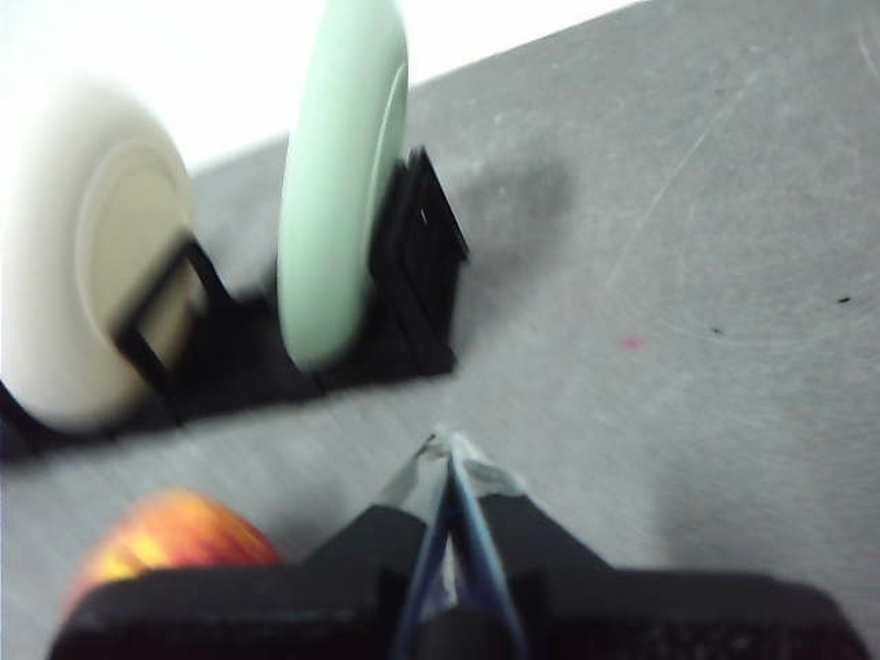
[request] pointing line of jaws within 40 millimetres of the pale green plate at pixel (337, 180)
[reply] No.
[request] How far ahead of your fingertips is the pale green plate at pixel (337, 180), counting only the way the gripper faces (millimeters)? Say it as you would aloud.
[reply] One hundred twenty-nine millimetres.
[request] gap between jaw tips and the apple at pixel (167, 541) (millimeters)? Say it as you would aloud.
[reply] One hundred forty-seven millimetres.
[request] Compute the depth of the cream-white plate at pixel (83, 263) in camera coordinates. (in millimeters) Say it as you would aloud.
[reply] Three hundred thirteen millimetres.
